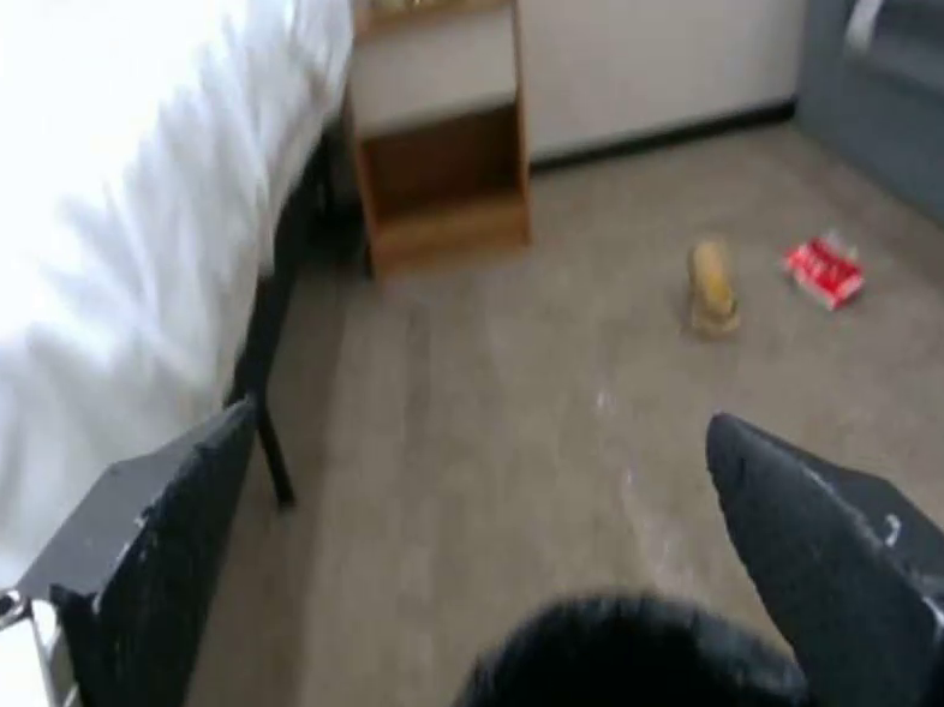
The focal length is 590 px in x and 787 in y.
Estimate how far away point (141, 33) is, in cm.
51.7
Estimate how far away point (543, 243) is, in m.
1.470
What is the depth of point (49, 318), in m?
0.314
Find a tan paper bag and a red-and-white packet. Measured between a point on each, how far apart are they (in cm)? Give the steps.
Tan paper bag: at (711, 289), depth ≈ 107.8 cm
Red-and-white packet: at (823, 270), depth ≈ 112.8 cm
Offset in the image plane ≈ 24.4 cm
Depth offset = 112.8 - 107.8 = 5.0 cm
Distance = √(offset in the image plane² + depth offset²) = √(24.4² + 5.0²) = 24.9 cm
